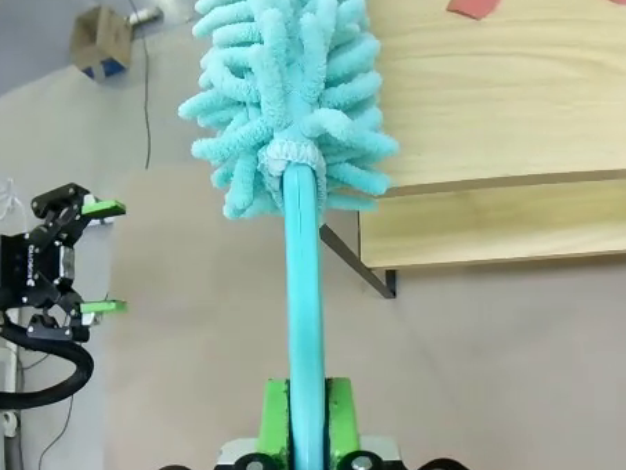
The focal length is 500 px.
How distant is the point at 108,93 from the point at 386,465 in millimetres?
2209

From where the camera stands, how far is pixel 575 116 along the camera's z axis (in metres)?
0.217

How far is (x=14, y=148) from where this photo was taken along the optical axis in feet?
6.933

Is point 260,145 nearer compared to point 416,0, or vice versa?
point 260,145

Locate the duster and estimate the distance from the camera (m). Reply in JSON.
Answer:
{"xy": [288, 72], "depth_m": 0.149}

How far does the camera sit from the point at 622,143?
0.207 meters

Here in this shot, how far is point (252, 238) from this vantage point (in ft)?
2.076

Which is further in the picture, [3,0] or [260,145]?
[3,0]

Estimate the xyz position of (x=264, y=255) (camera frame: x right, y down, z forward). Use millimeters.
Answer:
(-61, 25, 623)

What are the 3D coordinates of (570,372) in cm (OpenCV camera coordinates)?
(28.6, 14.7, 48.6)

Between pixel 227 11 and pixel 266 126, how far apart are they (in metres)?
0.049

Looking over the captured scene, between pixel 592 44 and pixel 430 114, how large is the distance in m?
0.101

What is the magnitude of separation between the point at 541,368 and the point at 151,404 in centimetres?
49.1

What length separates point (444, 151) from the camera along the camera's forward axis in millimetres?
233

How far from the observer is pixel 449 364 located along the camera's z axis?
20.81 inches

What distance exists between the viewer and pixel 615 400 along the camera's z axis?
46.2 cm

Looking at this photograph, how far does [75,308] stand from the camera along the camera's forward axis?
0.410m

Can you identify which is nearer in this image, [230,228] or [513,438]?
[513,438]
